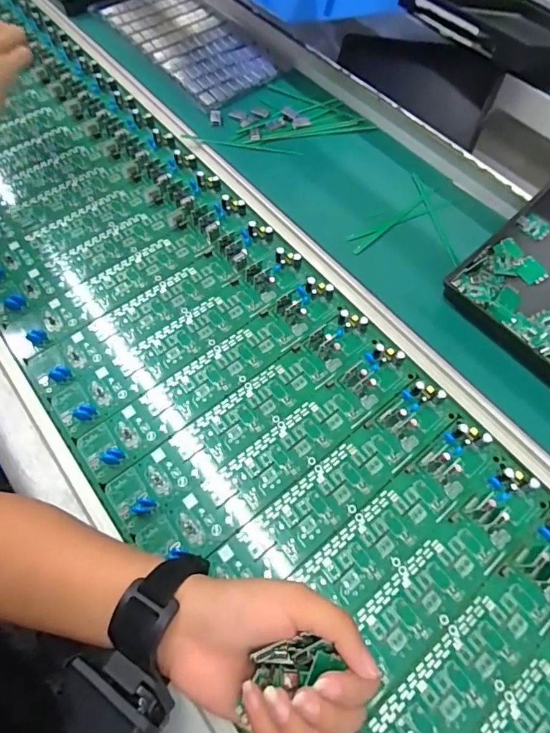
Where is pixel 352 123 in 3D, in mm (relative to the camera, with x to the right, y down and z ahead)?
(99, -313, 563)

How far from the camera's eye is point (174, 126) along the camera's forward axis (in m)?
0.551

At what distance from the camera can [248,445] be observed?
399mm

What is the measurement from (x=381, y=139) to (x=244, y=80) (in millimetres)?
207

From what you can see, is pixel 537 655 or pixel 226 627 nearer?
pixel 226 627

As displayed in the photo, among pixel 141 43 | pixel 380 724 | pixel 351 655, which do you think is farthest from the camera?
pixel 141 43

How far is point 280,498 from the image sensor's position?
0.383 metres

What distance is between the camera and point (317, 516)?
378 mm

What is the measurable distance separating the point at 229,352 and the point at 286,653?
24.7cm

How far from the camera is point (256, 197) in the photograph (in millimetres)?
506

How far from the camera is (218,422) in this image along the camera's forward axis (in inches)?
15.97

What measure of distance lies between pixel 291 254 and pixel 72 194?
0.891 ft

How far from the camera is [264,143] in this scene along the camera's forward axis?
54.1cm

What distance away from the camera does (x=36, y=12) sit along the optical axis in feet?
2.177

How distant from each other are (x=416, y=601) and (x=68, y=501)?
27.5 cm

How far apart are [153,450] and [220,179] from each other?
31.8 centimetres

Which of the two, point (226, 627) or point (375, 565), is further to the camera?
point (375, 565)

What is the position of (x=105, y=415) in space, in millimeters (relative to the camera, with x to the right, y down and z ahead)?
(-151, 42, 405)

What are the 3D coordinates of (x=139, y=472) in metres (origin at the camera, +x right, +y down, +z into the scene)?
(-0.114, 0.087, 0.386)

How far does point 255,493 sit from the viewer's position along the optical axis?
38.4cm

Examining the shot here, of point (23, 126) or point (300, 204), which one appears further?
point (23, 126)

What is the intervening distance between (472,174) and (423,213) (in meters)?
0.070

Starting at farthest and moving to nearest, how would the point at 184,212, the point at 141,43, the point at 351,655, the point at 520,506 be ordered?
the point at 141,43 → the point at 184,212 → the point at 520,506 → the point at 351,655
